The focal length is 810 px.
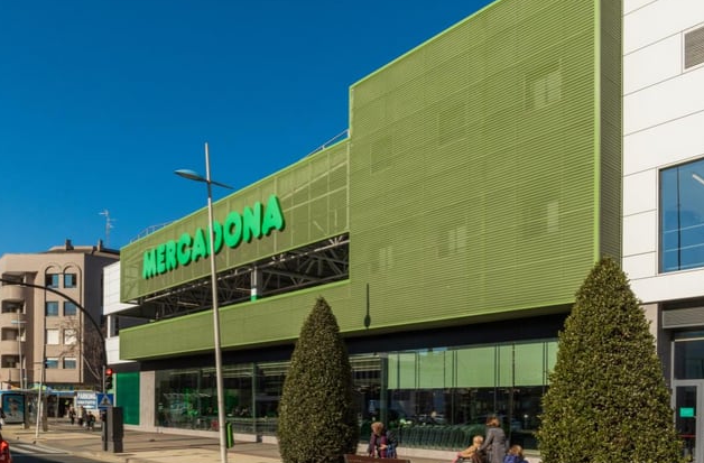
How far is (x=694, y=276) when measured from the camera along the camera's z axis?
57.4ft

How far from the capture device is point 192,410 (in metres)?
41.3

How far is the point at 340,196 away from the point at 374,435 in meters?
11.6

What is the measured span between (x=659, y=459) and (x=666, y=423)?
1.71 feet

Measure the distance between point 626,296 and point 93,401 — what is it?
127ft

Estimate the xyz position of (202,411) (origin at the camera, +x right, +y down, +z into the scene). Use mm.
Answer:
(-7466, 8998, 40366)

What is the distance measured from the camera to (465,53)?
2255 cm

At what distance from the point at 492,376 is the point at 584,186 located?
271 inches

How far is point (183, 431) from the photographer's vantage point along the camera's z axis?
137 ft

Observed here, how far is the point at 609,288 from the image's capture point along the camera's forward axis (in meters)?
12.4

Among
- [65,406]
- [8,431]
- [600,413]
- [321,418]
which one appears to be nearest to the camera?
[600,413]

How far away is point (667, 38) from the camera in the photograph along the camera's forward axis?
18542 mm

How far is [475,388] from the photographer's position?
2382 cm

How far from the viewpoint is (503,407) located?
22.8 m

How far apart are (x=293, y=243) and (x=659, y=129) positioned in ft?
49.8

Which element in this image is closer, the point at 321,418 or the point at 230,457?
the point at 321,418

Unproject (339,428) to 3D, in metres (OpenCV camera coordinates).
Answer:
(-0.28, 4.18, 17.23)

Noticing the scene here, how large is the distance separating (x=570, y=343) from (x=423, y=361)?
13646 millimetres

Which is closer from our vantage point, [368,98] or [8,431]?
[368,98]

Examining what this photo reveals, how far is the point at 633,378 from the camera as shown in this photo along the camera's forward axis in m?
11.8

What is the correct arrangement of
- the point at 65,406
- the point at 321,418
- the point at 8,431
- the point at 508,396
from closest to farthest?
the point at 321,418 → the point at 508,396 → the point at 8,431 → the point at 65,406

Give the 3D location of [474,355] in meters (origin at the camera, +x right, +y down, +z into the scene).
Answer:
(3.59, 3.65, 23.96)

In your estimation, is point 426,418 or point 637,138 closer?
point 637,138
